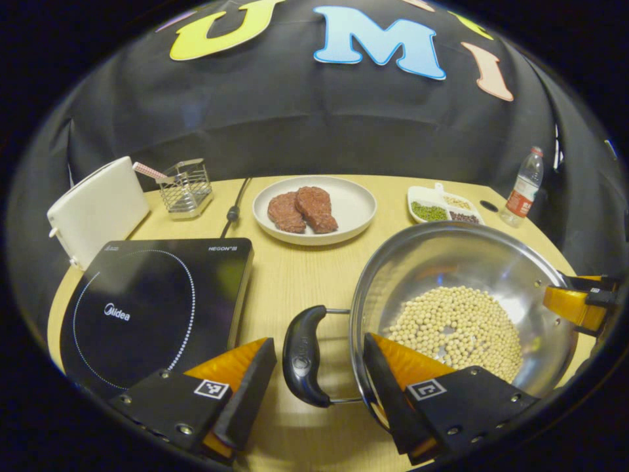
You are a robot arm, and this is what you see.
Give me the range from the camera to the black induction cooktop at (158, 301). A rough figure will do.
6 inches
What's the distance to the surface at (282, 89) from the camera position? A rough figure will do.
15 inches
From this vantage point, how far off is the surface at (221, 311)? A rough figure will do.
6 inches
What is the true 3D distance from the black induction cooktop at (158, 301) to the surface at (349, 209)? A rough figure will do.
13 inches
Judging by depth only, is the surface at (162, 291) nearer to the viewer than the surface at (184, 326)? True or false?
false
